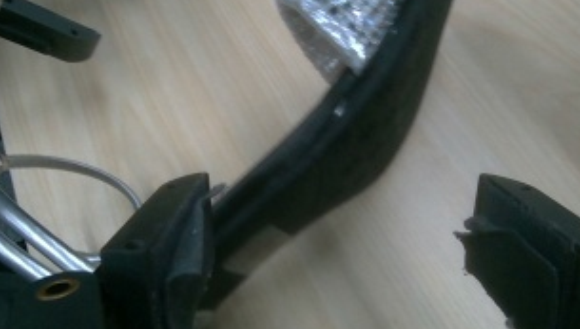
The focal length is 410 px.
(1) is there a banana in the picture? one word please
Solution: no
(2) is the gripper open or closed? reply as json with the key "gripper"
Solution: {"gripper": "open"}
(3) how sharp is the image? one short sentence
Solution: the image is a bit blurry and grainy.
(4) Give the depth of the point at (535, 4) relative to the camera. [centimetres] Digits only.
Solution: 21.4
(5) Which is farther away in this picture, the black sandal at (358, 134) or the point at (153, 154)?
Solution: point at (153, 154)
